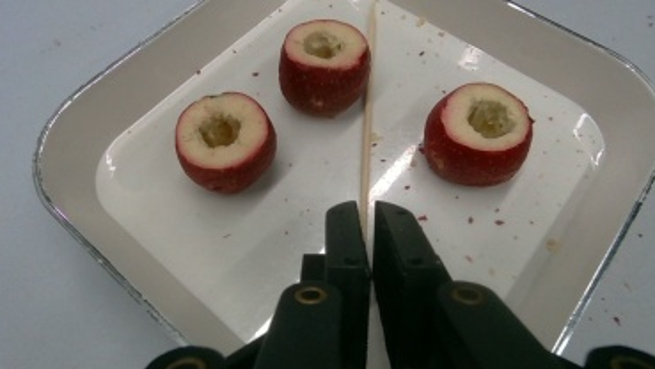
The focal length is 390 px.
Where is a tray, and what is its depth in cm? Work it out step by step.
Location: (201, 249)
Opposite edges: (34, 176), (654, 176)
Apparent span = 654 - 34 = 620 px
Actual span ≈ 17.3 cm
Distance = focal length × actual span / apparent span = 390 × 17.3 / 620 = 10.9 cm
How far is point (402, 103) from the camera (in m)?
0.14
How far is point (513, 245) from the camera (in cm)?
11.5
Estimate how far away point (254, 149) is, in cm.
10.8
